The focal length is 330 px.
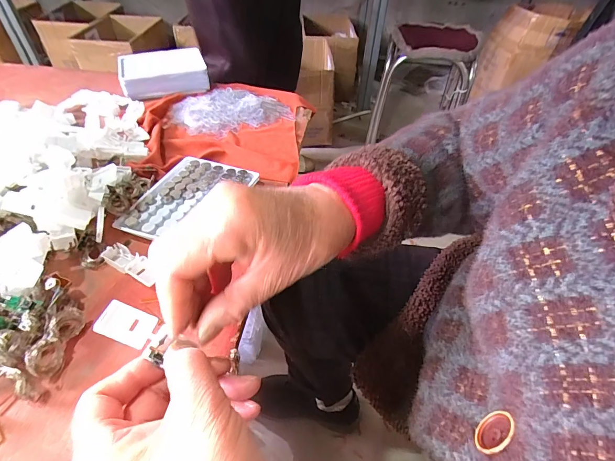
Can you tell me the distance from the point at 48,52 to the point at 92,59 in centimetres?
48.3

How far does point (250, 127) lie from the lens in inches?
19.03

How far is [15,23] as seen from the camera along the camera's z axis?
1622mm

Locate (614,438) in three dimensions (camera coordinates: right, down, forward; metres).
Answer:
(0.115, 0.078, 0.124)

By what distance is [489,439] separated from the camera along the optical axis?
170 millimetres

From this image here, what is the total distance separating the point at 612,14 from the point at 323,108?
935mm

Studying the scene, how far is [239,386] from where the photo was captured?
0.620ft

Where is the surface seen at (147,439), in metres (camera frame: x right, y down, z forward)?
(-0.068, 0.089, 0.142)

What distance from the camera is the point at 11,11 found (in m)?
1.582

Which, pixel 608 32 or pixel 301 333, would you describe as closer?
pixel 608 32

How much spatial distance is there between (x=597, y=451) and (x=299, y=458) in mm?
634

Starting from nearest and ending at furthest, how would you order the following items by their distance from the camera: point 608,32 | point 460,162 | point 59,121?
point 608,32, point 460,162, point 59,121

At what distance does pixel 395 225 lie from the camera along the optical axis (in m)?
0.236

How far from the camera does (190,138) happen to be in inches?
17.27

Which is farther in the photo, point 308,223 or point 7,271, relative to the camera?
point 7,271

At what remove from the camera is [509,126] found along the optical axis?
0.234m

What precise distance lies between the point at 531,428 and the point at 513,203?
0.360ft

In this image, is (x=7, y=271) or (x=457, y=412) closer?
(x=457, y=412)

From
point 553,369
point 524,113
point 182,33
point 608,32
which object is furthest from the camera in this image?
point 182,33

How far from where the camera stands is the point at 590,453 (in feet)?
0.411

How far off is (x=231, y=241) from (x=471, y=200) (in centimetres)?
22.1

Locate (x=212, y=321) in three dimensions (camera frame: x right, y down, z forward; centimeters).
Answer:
(-5.3, 5.1, 18.6)

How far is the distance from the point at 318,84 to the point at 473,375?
46.31 inches
